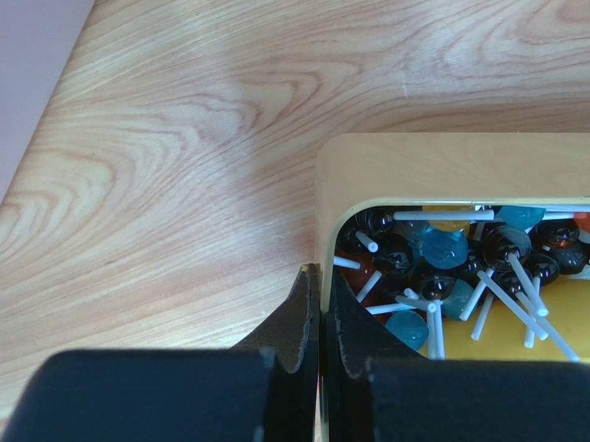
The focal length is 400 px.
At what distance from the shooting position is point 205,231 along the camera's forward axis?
199 mm

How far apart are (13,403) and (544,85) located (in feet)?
1.083

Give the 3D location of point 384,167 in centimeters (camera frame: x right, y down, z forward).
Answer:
(2.8, -1.7, 12.5)

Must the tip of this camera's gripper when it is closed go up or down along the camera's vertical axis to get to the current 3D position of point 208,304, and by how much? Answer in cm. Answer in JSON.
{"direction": "down", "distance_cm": 2.4}

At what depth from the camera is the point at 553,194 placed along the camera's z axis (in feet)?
0.338

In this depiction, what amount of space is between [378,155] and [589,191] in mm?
64

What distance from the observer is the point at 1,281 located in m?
0.210

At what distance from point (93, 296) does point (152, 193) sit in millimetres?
68

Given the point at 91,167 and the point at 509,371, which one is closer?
the point at 509,371

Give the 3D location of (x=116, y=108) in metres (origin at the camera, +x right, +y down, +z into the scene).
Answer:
(-0.075, -0.048, 0.176)

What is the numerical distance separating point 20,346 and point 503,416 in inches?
10.33

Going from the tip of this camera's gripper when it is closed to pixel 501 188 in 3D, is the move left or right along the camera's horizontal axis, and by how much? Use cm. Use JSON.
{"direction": "right", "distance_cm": 4.6}

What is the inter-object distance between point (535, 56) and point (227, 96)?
0.443ft

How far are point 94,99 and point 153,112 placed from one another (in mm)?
24

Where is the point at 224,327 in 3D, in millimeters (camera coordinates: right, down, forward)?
(-38, 59, 222)

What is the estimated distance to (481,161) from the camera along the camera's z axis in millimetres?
127

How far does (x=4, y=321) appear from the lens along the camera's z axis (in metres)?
0.220

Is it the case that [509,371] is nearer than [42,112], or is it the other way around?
[509,371]

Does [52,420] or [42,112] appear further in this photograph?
[42,112]

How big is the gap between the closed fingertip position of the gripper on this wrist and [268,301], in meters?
0.075

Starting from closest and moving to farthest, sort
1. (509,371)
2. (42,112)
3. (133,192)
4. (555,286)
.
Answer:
1. (509,371)
2. (555,286)
3. (42,112)
4. (133,192)

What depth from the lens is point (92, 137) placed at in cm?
18.1

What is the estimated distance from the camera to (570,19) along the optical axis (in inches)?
6.27

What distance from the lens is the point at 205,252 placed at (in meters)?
0.204

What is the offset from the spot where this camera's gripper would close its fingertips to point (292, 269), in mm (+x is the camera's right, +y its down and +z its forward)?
(-12, 5, 59)

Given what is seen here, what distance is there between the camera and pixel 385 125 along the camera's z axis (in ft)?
0.583

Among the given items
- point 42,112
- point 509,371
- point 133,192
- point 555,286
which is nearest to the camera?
point 509,371
